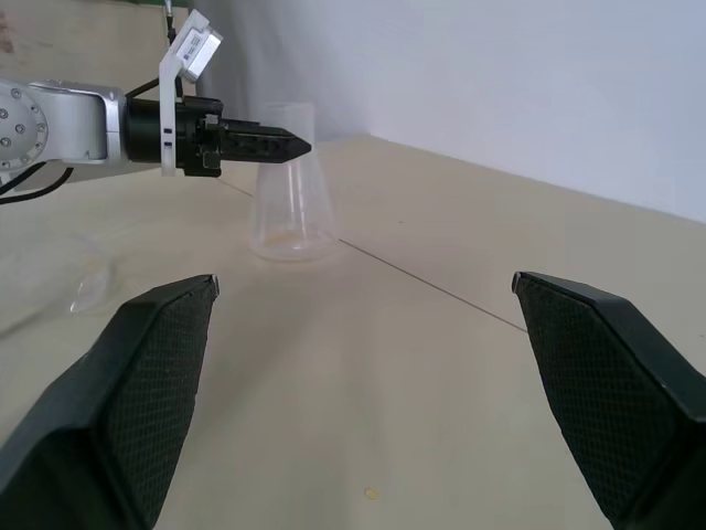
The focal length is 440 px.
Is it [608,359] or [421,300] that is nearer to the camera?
[608,359]

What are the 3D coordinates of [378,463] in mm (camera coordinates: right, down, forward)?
(15, 93, 204)

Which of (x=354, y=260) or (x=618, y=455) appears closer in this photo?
(x=618, y=455)

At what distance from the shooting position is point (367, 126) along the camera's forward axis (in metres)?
0.819

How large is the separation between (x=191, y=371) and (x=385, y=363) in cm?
19.4

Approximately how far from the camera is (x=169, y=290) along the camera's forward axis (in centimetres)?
8.4

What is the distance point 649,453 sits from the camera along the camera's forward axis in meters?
0.061

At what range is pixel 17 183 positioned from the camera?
0.269 meters

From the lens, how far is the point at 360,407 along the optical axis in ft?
0.768

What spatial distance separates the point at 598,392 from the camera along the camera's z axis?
2.77 inches

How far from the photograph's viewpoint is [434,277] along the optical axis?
14.28 inches

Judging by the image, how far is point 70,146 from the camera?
10.53 inches

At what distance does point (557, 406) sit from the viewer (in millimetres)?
83

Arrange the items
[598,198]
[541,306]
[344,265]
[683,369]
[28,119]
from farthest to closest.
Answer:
[598,198] → [344,265] → [28,119] → [541,306] → [683,369]

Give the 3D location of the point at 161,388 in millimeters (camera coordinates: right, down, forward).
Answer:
(-30, 20, 71)

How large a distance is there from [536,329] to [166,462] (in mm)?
76

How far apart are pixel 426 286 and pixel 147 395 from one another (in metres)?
0.301

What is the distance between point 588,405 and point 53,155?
1.006ft

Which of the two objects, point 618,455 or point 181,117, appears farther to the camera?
point 181,117

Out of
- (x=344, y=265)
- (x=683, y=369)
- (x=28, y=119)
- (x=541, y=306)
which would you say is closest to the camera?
(x=683, y=369)

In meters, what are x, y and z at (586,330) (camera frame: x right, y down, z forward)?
(0.040, 0.011, 0.073)

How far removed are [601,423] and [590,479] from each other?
0.036 ft

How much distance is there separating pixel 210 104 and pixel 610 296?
281 millimetres
